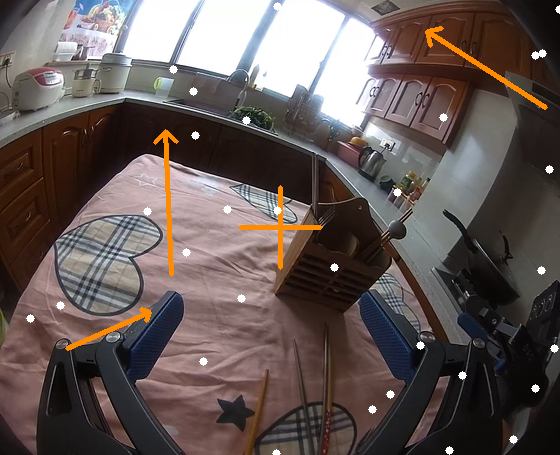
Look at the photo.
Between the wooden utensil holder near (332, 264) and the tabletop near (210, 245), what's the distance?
21 centimetres or so.
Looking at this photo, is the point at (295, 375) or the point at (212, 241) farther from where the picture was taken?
The point at (212, 241) sits farther back.
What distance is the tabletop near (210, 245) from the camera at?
It's roughly 37 centimetres from the lens.
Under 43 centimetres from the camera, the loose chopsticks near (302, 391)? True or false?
True.
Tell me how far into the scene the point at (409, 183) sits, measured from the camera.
Close to 120 centimetres.
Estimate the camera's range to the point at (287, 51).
148 centimetres, roughly.
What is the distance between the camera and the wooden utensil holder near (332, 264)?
30 centimetres.
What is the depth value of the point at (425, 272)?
Maybe 53 centimetres.
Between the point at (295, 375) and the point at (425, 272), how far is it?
Around 54 centimetres.
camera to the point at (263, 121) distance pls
It's roughly 139 centimetres from the lens.
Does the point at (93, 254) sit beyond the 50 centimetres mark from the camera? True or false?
False.
